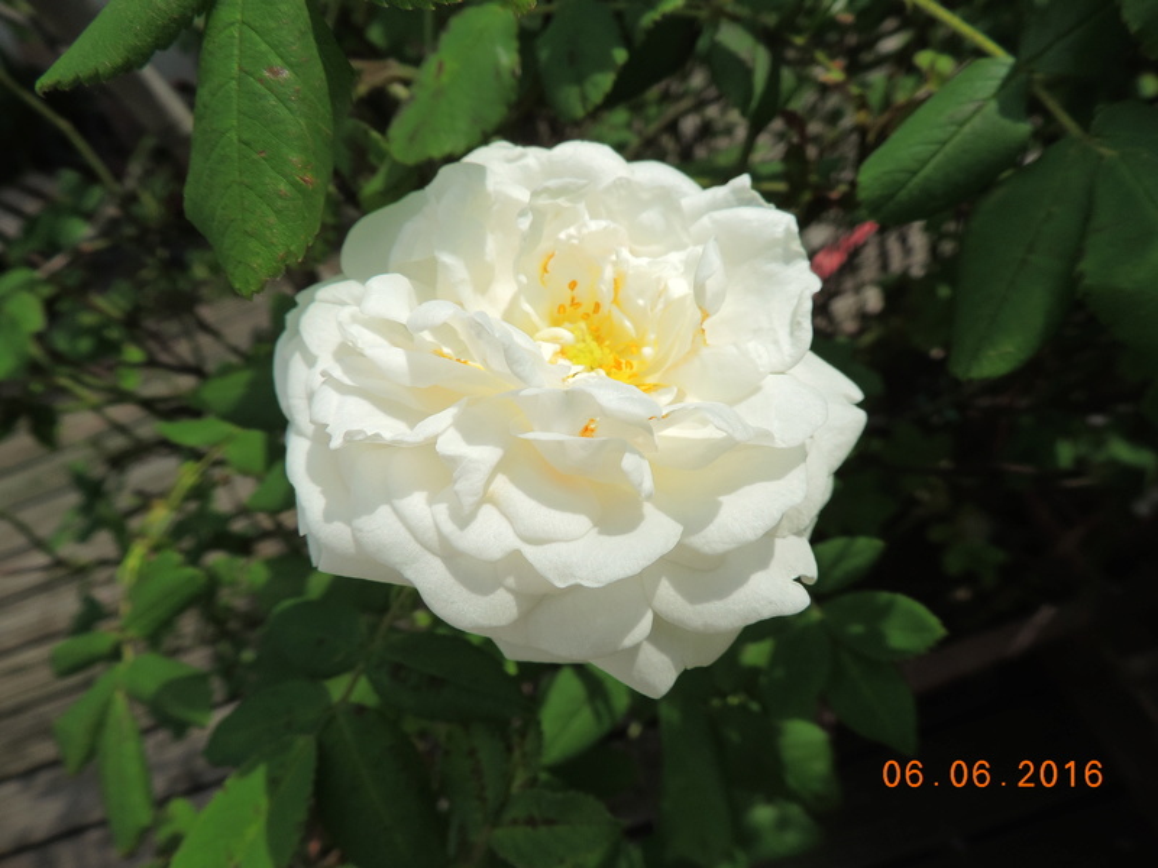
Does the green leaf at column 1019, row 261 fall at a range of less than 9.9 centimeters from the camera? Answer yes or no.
no

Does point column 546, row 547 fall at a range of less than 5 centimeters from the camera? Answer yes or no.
no

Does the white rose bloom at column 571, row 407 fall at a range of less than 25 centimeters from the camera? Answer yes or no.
yes

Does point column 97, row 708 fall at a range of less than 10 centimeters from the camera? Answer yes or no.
no

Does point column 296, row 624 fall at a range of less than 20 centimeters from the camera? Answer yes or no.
yes

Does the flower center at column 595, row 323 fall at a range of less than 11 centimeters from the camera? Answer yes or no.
no

